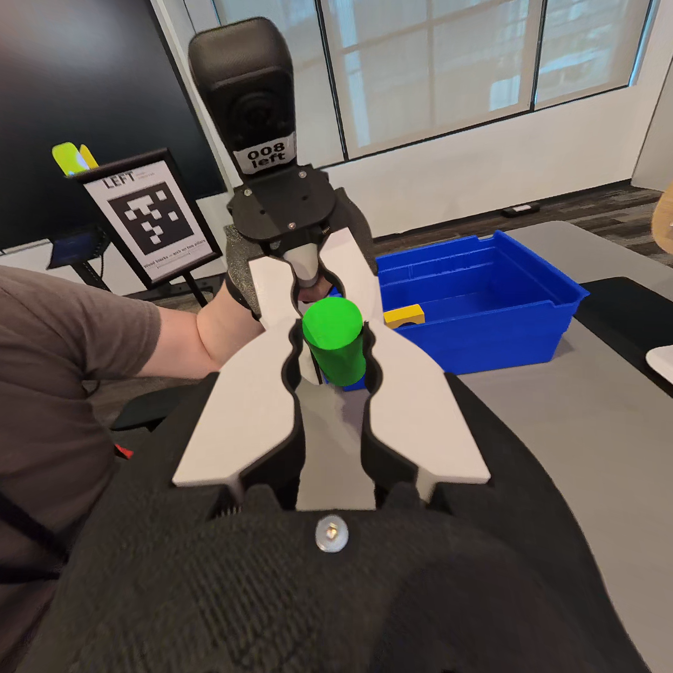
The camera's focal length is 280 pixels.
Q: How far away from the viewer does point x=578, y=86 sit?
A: 2.25 m
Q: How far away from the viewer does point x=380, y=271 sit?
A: 0.50 m
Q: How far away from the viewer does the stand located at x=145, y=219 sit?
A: 0.78 m
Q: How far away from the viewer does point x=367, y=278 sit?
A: 0.18 m
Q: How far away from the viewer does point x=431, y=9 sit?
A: 2.03 m
